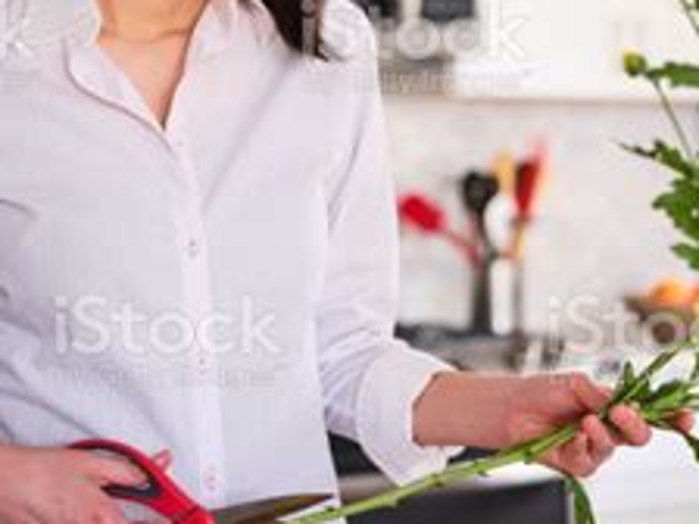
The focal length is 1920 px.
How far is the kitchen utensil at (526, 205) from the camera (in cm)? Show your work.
Endpoints: (542, 141), (510, 256)
Real size ≈ 27.0 cm
Size in pixels = √((542 - 510)² + (256 - 141)²) = 119 px
Depth = focal length · real size / size in pixels = 1920 · 27.0 / 119 = 435.6 cm
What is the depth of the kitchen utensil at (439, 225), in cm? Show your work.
Endpoints: (396, 203), (480, 249)
Real size ≈ 21.2 cm
Size in pixels = √((480 - 396)² + (249 - 203)²) = 96 px
Depth = focal length · real size / size in pixels = 1920 · 21.2 / 96 = 424.0 cm
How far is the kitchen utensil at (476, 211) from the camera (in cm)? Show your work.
Endpoints: (490, 173), (481, 250)
Real size ≈ 17.5 cm
Size in pixels = √((490 - 481)² + (250 - 173)²) = 78 px
Depth = focal length · real size / size in pixels = 1920 · 17.5 / 78 = 430.8 cm
